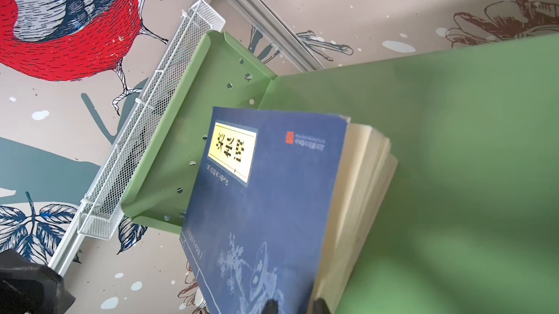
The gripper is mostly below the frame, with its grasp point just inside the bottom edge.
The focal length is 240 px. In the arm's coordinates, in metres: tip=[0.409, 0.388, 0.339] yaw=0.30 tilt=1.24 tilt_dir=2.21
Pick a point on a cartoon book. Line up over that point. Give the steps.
Cartoon book: pixel (294, 177)
Going straight down, the gripper lands at: (302, 311)
Error right in the picture ≈ 0.007 m, after correcting for the viewing angle (in raw pixels, the point is left of the landing spot)
Error up in the picture ≈ 0.052 m
Picture right, in the arm's axes = (cos(yaw), sin(yaw)) = (cos(0.30), sin(0.30)) = (0.955, 0.296)
Picture up, in the arm's axes = (-sin(yaw), cos(yaw)) = (-0.296, 0.955)
Move = error right · picture right + error up · picture up = 0.007 · (0.955, 0.296) + 0.052 · (-0.296, 0.955) = (-0.009, 0.052) m
New position = tip + move = (0.409, 0.388) + (-0.009, 0.052) = (0.400, 0.440) m
Distance to move = √((-0.009)² + 0.052²) = 0.053 m
Already lined up (within 0.02 m)? 0.053 ≥ 0.02, so no
